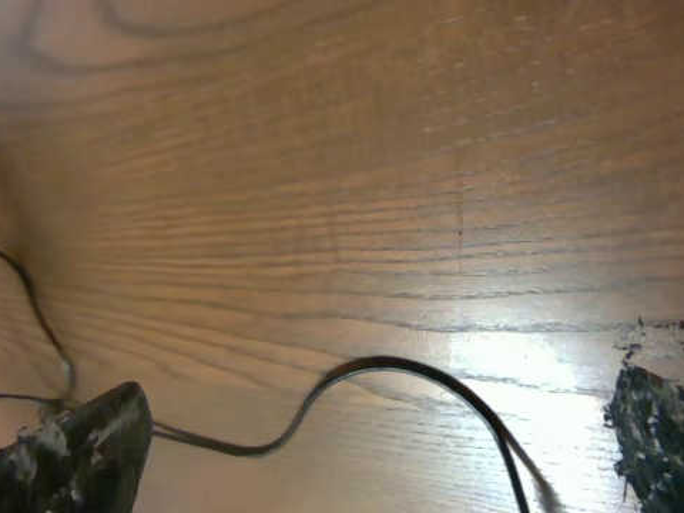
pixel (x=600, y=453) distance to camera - 20 centimeters
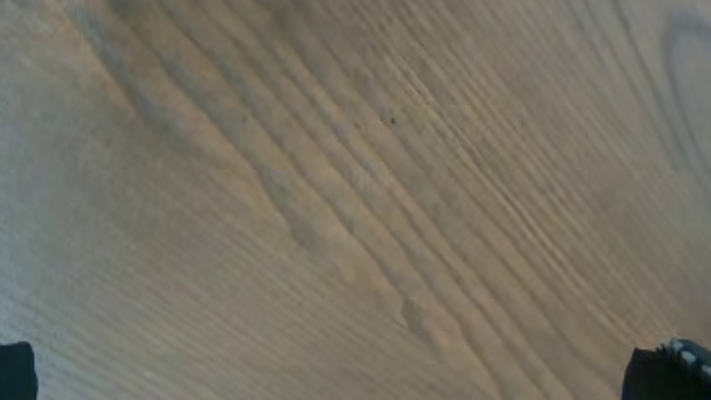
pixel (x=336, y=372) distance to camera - 33 centimeters
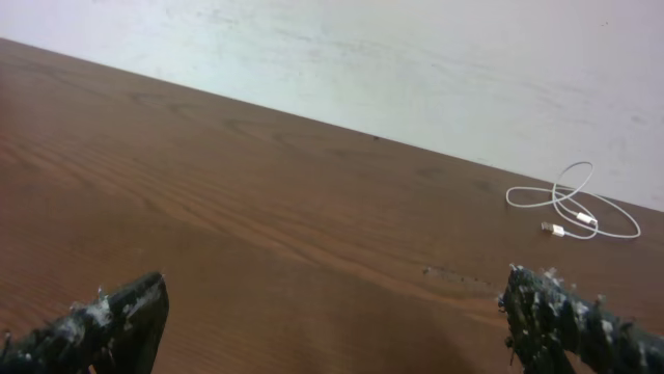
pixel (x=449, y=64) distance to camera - 53 centimeters
